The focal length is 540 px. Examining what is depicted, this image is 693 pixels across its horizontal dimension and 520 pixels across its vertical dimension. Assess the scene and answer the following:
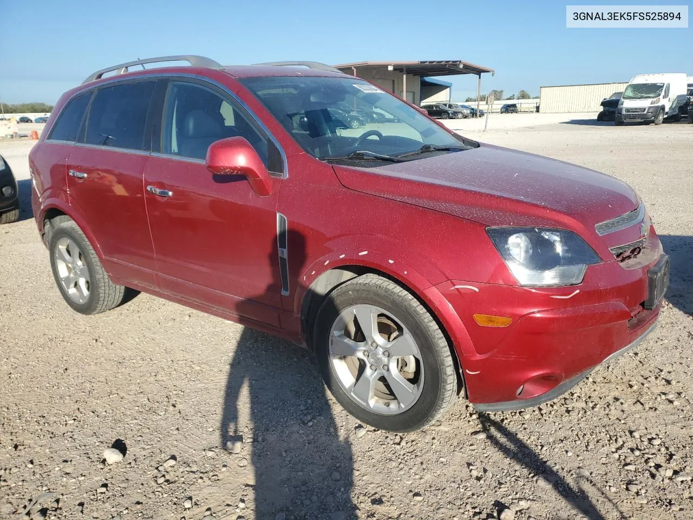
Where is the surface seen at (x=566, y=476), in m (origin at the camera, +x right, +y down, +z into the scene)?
(0.98, 0.96, 2.40)

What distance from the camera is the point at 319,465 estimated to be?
2.56 m

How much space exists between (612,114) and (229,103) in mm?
32974

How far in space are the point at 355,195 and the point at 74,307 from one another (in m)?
3.11

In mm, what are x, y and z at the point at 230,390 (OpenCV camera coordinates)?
(-697, 788, 3248)

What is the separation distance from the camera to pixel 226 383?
3342 millimetres

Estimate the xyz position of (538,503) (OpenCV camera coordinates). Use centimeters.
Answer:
(80, 102, 225)

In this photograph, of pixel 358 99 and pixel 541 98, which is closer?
pixel 358 99

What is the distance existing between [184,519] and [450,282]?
150 cm

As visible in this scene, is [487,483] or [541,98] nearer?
[487,483]

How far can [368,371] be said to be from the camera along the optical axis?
2764 millimetres

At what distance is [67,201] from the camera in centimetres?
425

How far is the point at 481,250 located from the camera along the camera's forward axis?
7.54 feet

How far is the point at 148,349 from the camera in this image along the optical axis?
12.8 ft

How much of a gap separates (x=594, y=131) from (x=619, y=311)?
24.4 meters

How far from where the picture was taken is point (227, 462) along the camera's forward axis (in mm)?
2598

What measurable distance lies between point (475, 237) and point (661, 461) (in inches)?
53.5

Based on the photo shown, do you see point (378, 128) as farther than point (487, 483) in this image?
Yes

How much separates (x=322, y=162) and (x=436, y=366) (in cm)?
122

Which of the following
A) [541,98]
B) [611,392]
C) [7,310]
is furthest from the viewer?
[541,98]

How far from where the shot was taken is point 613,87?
2142 inches

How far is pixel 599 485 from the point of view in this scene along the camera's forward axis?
2336 millimetres

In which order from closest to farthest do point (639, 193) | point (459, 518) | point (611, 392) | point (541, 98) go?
point (459, 518)
point (611, 392)
point (639, 193)
point (541, 98)
